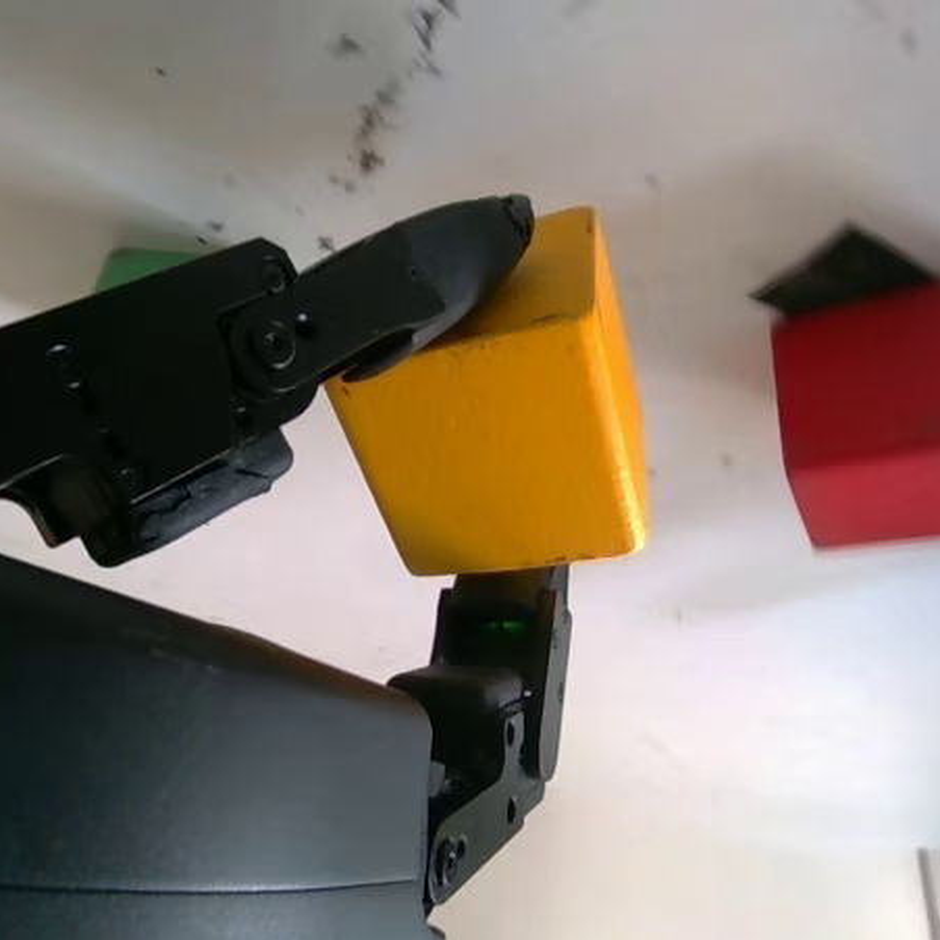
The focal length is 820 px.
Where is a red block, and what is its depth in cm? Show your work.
Position in the image: (893, 385)
Endpoints: (887, 297), (912, 537)
Size in the image = √((912 - 887)² + (537 - 297)²) = 241 px
True size ≈ 5.9 cm
Distance from the camera = focal length × true size / size in the image = 820 × 5.9 / 241 = 20.1 cm
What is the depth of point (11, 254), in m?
0.237
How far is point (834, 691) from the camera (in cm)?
44.2
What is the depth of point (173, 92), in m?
0.181
